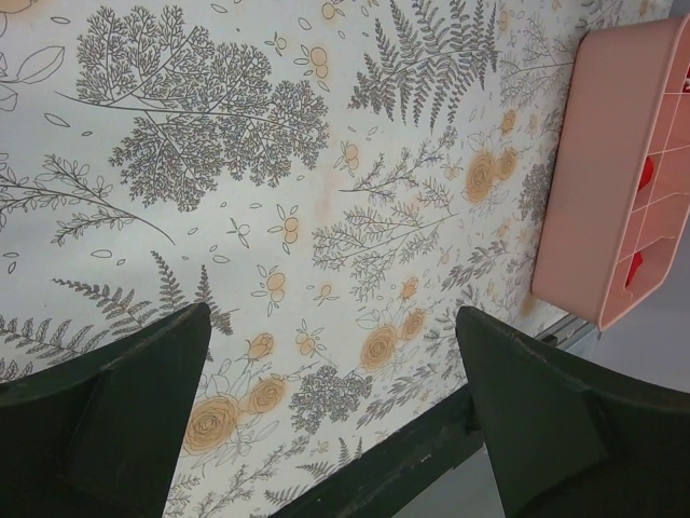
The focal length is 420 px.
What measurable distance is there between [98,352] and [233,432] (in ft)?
0.665

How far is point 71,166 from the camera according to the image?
177 millimetres

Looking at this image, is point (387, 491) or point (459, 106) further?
point (387, 491)

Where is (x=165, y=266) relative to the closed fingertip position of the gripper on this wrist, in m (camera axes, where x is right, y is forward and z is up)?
(-0.086, 0.066, 0.016)

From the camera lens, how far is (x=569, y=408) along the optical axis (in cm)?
7.8

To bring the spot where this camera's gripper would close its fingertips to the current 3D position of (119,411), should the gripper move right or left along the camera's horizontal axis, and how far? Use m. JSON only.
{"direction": "left", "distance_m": 0.044}

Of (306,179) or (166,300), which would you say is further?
(306,179)

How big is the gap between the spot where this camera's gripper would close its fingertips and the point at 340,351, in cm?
17.8

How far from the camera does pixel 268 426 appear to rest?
29.7 centimetres

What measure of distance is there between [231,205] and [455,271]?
235 millimetres

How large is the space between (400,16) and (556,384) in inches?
9.92

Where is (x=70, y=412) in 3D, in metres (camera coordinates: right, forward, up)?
(-0.046, 0.072, -0.026)

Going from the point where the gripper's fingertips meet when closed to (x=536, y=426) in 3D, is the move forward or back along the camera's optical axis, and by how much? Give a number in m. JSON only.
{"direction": "back", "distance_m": 0.058}

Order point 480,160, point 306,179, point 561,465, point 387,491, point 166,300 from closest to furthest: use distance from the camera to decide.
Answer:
point 561,465
point 166,300
point 306,179
point 480,160
point 387,491

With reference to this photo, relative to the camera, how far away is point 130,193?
195mm

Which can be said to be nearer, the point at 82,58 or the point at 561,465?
the point at 561,465

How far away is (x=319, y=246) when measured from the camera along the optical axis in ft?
0.908

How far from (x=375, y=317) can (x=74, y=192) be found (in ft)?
0.735

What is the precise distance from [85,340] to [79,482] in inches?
5.79

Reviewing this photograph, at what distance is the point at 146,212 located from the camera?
20.2 cm

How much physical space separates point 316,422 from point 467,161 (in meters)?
0.244

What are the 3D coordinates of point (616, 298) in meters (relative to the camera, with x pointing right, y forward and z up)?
(0.334, 0.500, -0.042)

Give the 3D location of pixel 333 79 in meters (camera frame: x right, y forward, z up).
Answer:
(-0.002, 0.245, 0.107)

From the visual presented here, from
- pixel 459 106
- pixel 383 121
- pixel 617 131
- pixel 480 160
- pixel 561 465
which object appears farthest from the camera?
pixel 617 131

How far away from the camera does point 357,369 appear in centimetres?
34.2

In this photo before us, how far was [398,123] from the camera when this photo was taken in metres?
0.288

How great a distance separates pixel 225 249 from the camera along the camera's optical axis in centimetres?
23.5
